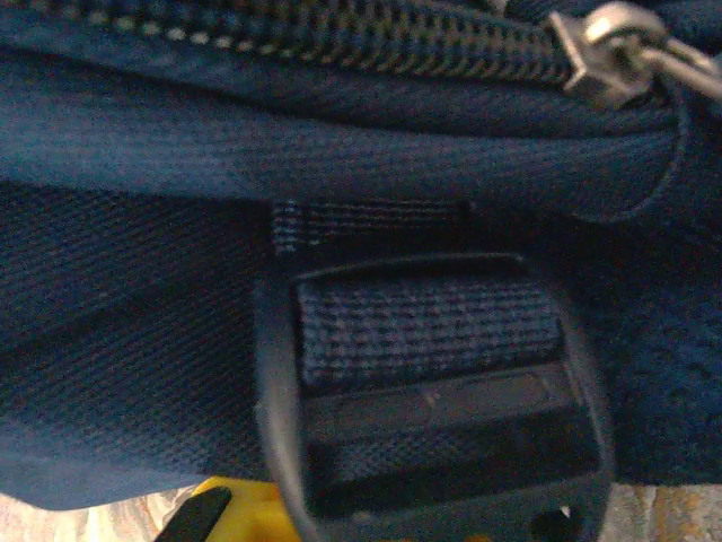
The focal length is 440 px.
[request] Is point (241, 507) out past 0.1 m from the camera?
[reply] No
[request] Which would the camera see as farther away: point (220, 496) or point (27, 513)?
[reply] Point (27, 513)
[request] Could you estimate how far point (168, 390) is from the camera? (in m)
[reply] 0.072 m
[request] Give the 3D distance separating point (27, 513) and point (623, 496). (in m)
[reply] 0.276 m
[request] So how far is point (176, 500) from point (241, 507)? (in m)
[reply] 0.157 m
[request] Is it the case that point (623, 496) is closer to the camera than point (176, 500)?
[reply] Yes
[request] Estimate the real-world distance between point (168, 390) and point (220, 496). (in m)
[reply] 0.020 m
